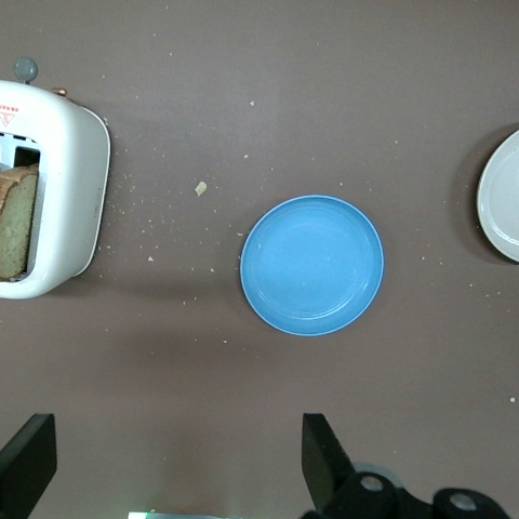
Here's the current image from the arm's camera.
the blue plate seen at [313, 254]–the bread slice seen at [4, 216] distance	39.9 centimetres
the blue plate depth	59.3 centimetres
the blue plate real width	19.9 centimetres
the bread slice seen at [4, 216] range from camera	37.2 centimetres
